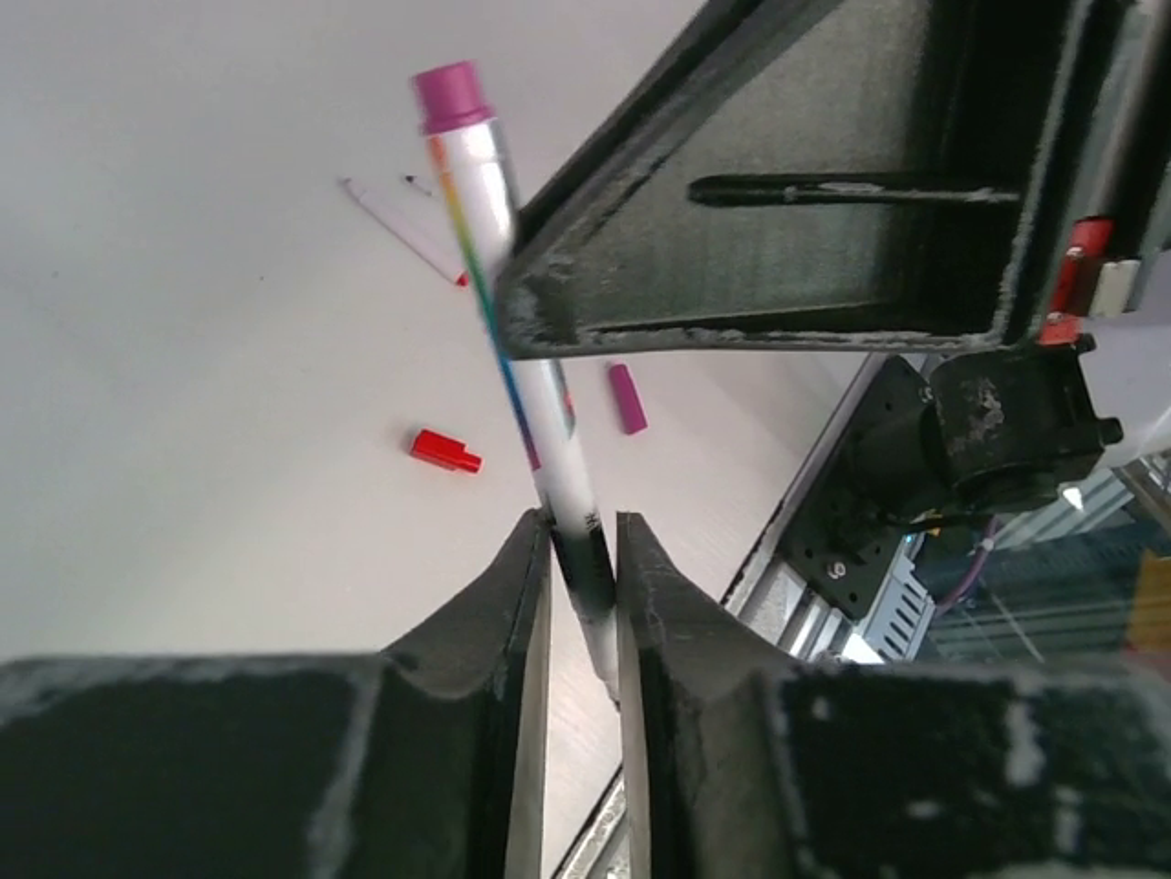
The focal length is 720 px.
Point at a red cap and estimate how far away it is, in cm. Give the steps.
Location: (432, 447)
Edges: (413, 440), (480, 464)
Apparent span = sqrt((480 - 413)^2 + (464 - 440)^2) = 71 px
Physical span ≈ 3.5 cm
Depth = focal length * physical span / apparent span = 720 * 3.5 / 71 = 35.5 cm
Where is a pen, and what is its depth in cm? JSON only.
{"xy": [472, 174], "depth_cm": 9.9}
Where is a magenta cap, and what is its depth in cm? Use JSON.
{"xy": [449, 90], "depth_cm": 9.2}
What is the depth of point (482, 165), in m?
0.099
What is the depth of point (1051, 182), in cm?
10.3
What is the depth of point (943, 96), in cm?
10.7
